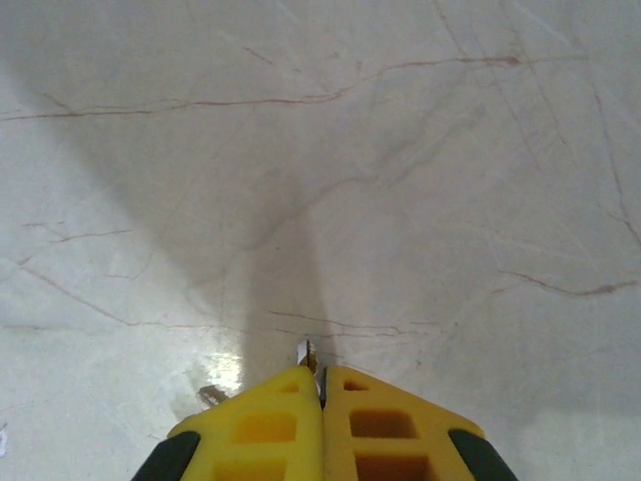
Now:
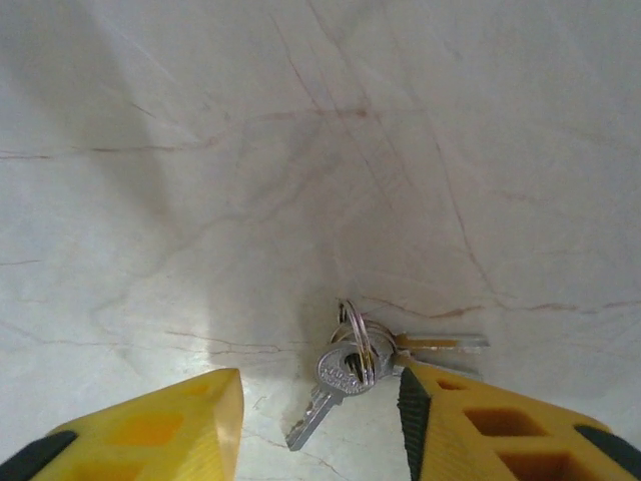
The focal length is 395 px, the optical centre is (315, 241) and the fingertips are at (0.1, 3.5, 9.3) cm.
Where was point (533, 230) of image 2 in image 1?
out of view
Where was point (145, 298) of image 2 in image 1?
[249, 273]
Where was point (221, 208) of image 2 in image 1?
[345, 170]
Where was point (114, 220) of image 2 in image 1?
[220, 184]
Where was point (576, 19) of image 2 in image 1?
out of view
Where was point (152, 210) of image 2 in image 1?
[265, 173]
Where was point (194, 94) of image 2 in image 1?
[323, 40]
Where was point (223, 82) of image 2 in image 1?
[358, 26]
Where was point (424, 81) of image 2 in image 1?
[591, 21]
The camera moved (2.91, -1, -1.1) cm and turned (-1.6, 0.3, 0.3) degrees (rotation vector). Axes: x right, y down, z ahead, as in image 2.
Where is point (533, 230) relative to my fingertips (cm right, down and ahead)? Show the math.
In image 1: out of view, so can't triangulate
Depth ≈ 9.3 cm
Right of the camera = (x - centre x) × depth / focal length = (533 - 315) × 9.3 / 395 = 5.1 cm
Down from the camera = (y - centre y) × depth / focal length = (230 - 241) × 9.3 / 395 = -0.3 cm
From the fingertips = (right, down, depth) - fingertips = (5.1, -0.3, 9.3) - (0.1, 3.5, 9.3) = (5.0, -3.8, 0.0) cm
If I closed now, would that point be between the fingertips? no
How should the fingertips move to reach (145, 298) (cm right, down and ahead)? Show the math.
In image 1: (249, 273)
Lens distortion: small
Without the rotation = (249, 273) rotated by (1.6, -0.3, -0.3) degrees = (247, 262)
Disparity in x = 247 - 145 = 102 px
Pixels from centre = 247 - 315 = -68 px
Depth = (focal length × move right - pixels from centre × move ahead) / disparity = (395 × 2.91 - (-68) × (-1.1)) / 102 = (1149.45 - 74.8) / 102 = 1074.65 / 102 = 10.5 cm
Right of the camera = (x - centre x) × depth / focal length = (145 - 315) × 10.5 / 395 = -4.5 cm
Down from the camera = (y - centre y) × depth / focal length = (298 - 241) × 10.5 / 395 = 1.5 cm
From the fingertips = (right, down, depth) - fingertips = (-4.5, 1.5, 10.5) - (0.1, 3.5, 9.3) = (-4.6, -2.0, 1.2) cm
If I closed now, would that point be between the fingertips? no
